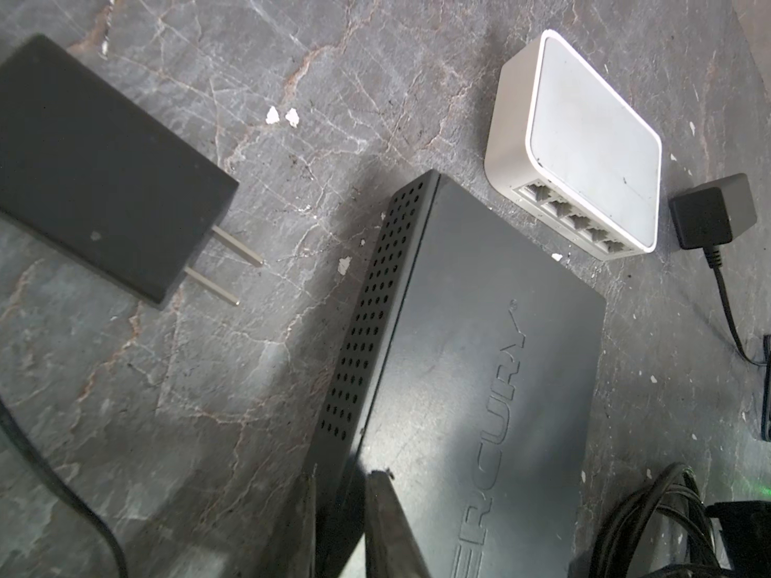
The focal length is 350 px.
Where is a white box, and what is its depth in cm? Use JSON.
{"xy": [572, 158], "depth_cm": 15.8}
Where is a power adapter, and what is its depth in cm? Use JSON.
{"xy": [44, 147], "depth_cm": 7.2}
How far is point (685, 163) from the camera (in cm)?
26.0
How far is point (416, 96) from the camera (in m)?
0.15
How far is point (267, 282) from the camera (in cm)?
11.5
